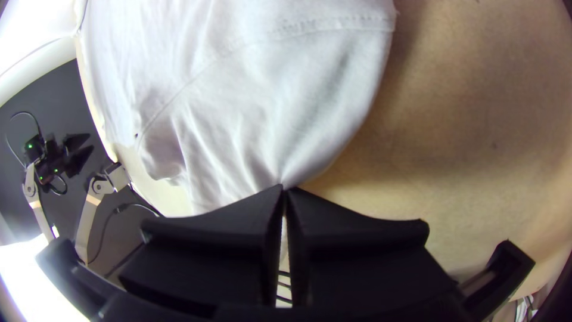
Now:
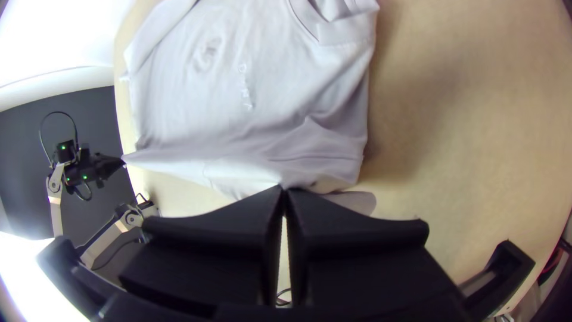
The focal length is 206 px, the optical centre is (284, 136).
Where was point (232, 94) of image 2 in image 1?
out of view
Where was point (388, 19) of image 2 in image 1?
out of view
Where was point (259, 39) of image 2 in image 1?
out of view
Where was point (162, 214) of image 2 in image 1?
[129, 174]
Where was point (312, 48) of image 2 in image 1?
out of view
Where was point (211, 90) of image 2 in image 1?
out of view
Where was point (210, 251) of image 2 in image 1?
on the gripper
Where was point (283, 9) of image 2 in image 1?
out of view
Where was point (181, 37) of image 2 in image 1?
out of view
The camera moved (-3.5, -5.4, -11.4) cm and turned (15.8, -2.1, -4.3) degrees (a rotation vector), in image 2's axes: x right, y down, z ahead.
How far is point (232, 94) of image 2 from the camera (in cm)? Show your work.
Same point in image 1: out of view, so can't triangulate
Estimated depth ~ 23.3 cm
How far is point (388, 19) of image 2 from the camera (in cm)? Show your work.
Same point in image 1: out of view, so can't triangulate
Estimated depth ~ 13.7 cm
